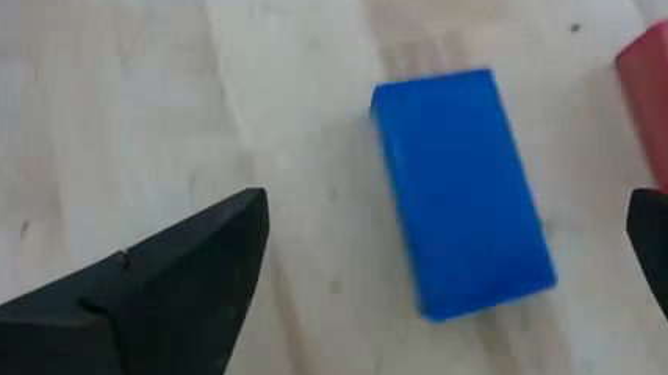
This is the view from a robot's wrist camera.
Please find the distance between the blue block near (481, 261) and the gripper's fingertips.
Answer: about 0.015 m
